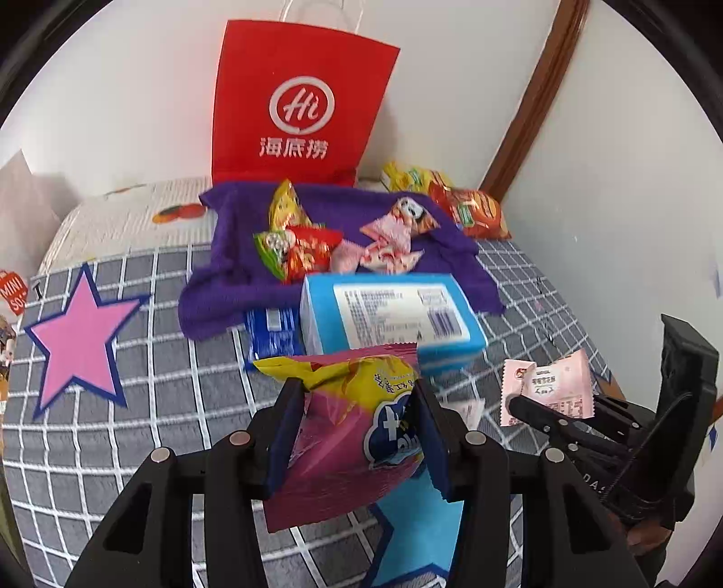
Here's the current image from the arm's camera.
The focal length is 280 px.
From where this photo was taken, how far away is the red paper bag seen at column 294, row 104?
272mm
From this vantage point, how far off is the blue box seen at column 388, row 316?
220mm
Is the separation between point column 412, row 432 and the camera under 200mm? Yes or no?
yes
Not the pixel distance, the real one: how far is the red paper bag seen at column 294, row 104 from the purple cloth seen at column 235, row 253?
207mm
